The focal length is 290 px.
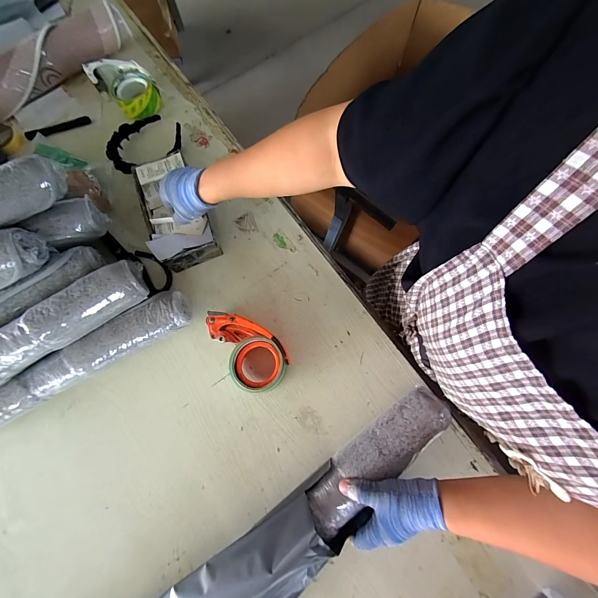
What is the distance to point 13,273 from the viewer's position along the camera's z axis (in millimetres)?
408

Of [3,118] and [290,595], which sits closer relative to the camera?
[290,595]

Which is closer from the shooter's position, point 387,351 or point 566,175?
point 566,175

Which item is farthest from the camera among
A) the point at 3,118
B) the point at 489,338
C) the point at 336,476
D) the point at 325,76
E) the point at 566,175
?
the point at 325,76

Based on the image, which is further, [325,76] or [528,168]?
[325,76]

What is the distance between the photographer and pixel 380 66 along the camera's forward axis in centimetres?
105.2

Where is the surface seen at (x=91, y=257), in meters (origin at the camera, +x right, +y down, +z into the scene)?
(-0.333, -0.067, 0.460)

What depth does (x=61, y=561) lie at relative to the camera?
0.425 meters

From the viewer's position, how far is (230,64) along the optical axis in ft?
5.594

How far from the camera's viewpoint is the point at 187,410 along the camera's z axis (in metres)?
0.485

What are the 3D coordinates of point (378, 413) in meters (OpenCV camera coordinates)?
(0.130, 0.186, 0.468)

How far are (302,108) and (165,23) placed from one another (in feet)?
3.224

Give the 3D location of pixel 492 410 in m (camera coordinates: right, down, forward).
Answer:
(0.176, 0.102, 0.262)

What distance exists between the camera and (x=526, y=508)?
316 millimetres

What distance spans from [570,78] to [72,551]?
736 millimetres

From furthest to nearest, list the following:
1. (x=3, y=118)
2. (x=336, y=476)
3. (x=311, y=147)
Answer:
(x=3, y=118) → (x=336, y=476) → (x=311, y=147)

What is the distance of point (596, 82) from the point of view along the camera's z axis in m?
0.140

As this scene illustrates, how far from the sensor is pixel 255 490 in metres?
0.449

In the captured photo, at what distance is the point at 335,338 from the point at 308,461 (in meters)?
0.202

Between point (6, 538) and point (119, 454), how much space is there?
19.0 centimetres

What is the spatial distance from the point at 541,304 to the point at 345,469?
329 millimetres

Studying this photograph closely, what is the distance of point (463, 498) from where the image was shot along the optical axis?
0.342 m

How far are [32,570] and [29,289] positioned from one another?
0.416m
